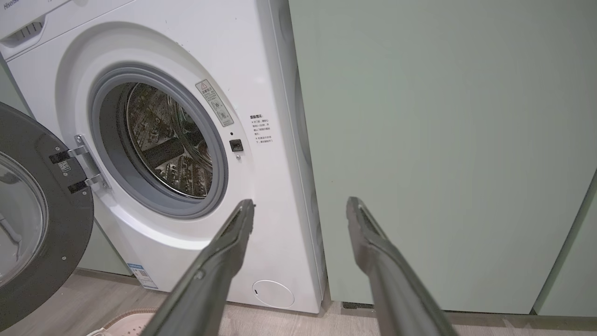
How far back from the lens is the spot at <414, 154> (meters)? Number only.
0.340
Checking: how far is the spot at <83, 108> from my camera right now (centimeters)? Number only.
46.1
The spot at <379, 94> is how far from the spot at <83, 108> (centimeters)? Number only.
58.9
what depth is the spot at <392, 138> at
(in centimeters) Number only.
33.6
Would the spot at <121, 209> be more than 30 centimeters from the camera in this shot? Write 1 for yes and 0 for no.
1
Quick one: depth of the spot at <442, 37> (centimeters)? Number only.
26.9
